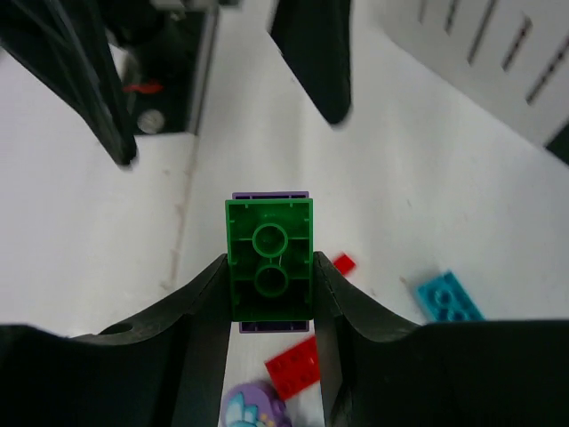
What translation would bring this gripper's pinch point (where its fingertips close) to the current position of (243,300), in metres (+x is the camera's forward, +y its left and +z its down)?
(-0.008, 0.012, 0.014)

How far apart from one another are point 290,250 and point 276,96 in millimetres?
292

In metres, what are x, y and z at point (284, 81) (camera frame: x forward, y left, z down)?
(0.396, 0.003, -0.152)

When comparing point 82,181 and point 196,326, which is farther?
point 82,181

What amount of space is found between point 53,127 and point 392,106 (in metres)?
0.403

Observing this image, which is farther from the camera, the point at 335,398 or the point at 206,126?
the point at 206,126

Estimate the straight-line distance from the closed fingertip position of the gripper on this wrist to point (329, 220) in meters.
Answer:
0.184

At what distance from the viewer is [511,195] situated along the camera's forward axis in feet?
1.002

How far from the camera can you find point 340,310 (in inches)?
3.36

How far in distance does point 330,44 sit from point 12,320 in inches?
15.25

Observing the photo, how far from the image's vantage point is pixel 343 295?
0.095m

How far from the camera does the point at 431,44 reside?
336mm

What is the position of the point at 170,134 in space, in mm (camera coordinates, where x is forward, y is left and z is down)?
(391, 130, -91)

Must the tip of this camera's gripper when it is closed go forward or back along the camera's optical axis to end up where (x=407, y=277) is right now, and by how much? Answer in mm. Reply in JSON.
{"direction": "forward", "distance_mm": 146}

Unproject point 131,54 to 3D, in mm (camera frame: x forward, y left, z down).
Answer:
(371, 166, -172)

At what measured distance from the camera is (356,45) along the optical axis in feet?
1.304

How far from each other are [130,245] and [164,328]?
30.6 cm

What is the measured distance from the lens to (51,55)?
13.2 centimetres

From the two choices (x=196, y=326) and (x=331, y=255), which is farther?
(x=331, y=255)

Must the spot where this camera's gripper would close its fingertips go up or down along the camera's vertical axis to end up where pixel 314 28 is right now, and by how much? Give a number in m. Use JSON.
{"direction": "up", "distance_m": 0.104}

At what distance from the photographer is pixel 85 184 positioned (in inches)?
15.28

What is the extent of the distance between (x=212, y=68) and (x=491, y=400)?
1.482ft

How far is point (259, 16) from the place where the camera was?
441 mm

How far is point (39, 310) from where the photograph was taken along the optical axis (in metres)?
0.341

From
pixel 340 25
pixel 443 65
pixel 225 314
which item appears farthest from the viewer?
pixel 443 65

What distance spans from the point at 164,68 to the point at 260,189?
0.592 feet

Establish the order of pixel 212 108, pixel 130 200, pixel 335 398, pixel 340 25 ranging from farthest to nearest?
pixel 212 108 → pixel 130 200 → pixel 340 25 → pixel 335 398
